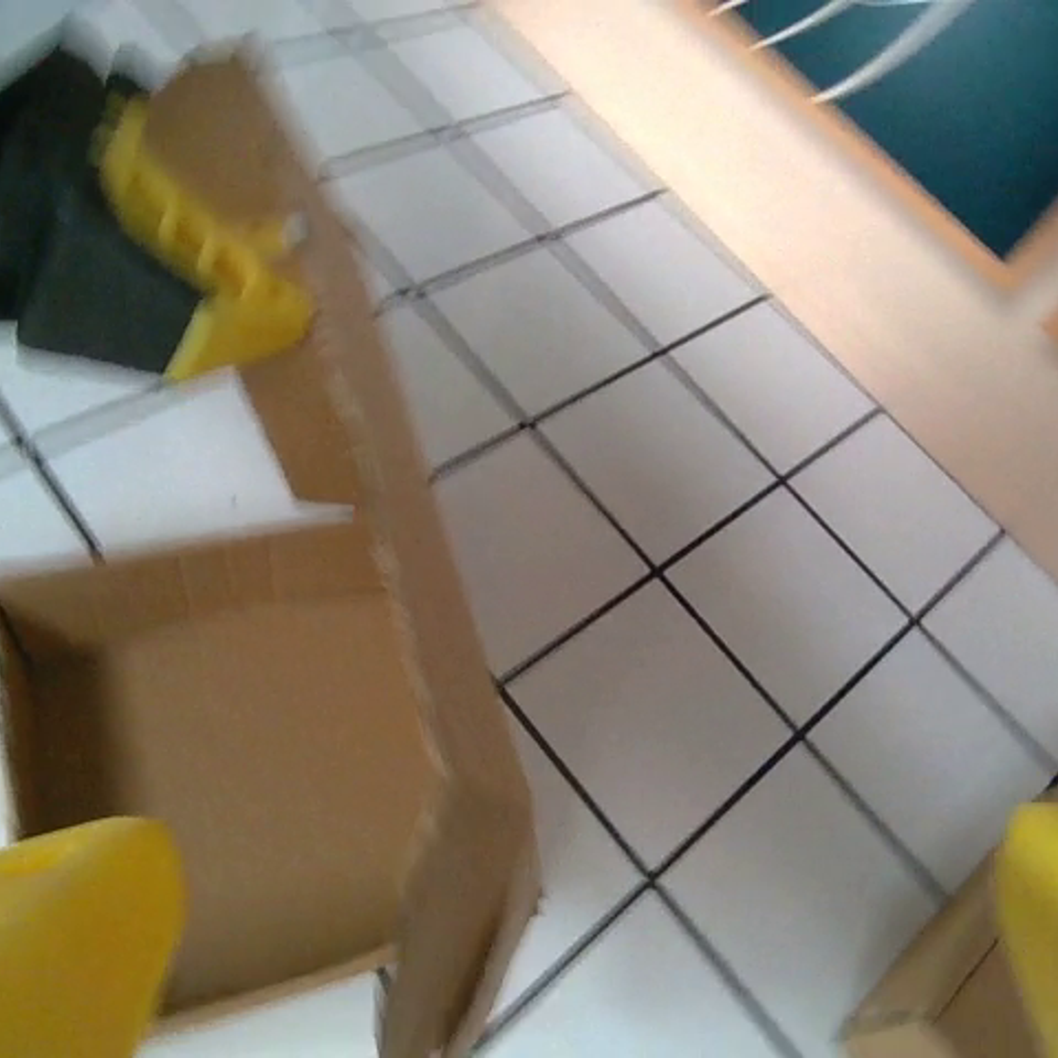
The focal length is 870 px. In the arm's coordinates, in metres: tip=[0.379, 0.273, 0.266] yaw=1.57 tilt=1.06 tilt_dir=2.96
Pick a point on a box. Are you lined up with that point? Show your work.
Box: at (272, 693)
Going straight down, the gripper lands at: (358, 1019)
Gap right in the picture ≈ -0.047 m
Gap up in the picture ≈ 0.113 m
Picture right, in the arm's axes = (cos(yaw), sin(yaw)) = (cos(1.57), sin(1.57)) = (0.001, 1.000)
Picture up, in the arm's axes = (-sin(yaw), cos(yaw)) = (-1.000, 0.001)
Move = gap right × picture right + gap up × picture up = -0.047 × (0.001, 1.000) + 0.113 × (-1.000, 0.001) = (-0.113, -0.047) m
Target = tip + move = (0.379, 0.273) + (-0.113, -0.047) = (0.266, 0.226) m
Length of the move = √((-0.113)² + (-0.047)²) = 0.122 m
Lined up (within 0.02 m)? 0.122 ≥ 0.02, so no
